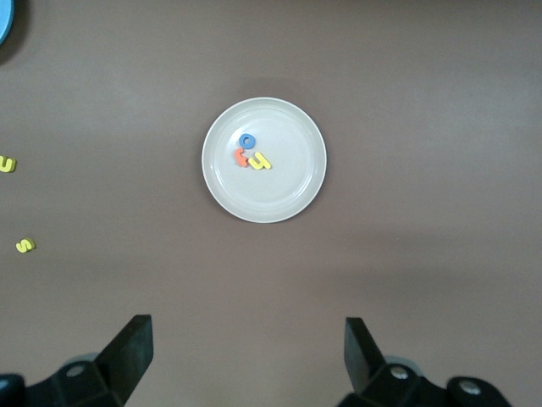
To center the beige plate located at 288,191 on the gripper's axis, what sideways and vertical motion is required? Give it in cm. Number only. Positive means right and up. Answer: (4.0, 3.8)
Would moving the gripper 16cm in its pointing direction leave it still before the beige plate located at 288,191? (yes/no) Answer: yes
